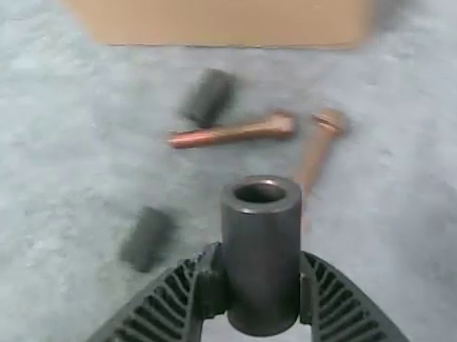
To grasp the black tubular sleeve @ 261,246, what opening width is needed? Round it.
0.02 m
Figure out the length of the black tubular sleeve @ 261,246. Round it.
0.04 m
